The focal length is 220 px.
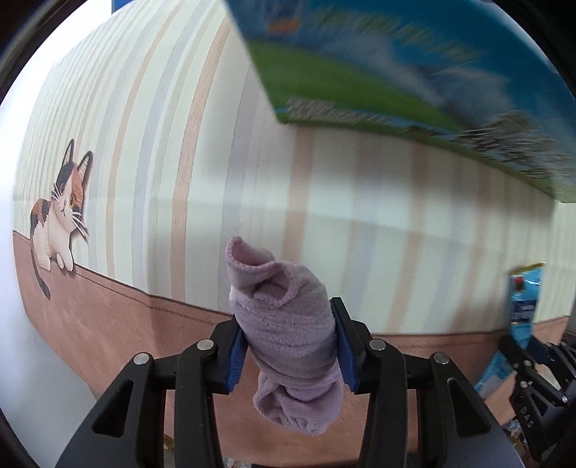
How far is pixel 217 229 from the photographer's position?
142 millimetres

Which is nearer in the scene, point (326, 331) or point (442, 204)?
point (326, 331)

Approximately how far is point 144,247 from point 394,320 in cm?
20.0

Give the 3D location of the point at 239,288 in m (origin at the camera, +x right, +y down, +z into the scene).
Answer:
(-0.019, 0.018, 0.085)

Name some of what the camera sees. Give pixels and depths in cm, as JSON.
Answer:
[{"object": "lilac towel", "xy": [288, 335], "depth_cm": 8.5}]

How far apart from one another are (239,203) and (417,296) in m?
0.14

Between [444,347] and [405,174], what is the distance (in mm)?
153

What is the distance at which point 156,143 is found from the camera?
0.14 metres

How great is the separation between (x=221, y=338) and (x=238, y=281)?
1.00 inches

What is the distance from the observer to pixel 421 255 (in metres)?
0.13

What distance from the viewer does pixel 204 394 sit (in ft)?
0.17

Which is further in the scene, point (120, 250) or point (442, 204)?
point (120, 250)

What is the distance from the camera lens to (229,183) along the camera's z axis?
0.14 metres

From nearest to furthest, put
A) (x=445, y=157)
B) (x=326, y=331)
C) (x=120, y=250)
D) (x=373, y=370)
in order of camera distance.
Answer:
(x=373, y=370)
(x=326, y=331)
(x=445, y=157)
(x=120, y=250)

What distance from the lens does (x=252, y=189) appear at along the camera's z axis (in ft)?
0.45

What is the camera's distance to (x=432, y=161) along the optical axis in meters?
0.12

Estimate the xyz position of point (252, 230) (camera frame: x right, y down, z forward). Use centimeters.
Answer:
(-2.3, -0.8, 14.1)

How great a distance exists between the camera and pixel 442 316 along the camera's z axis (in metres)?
0.14
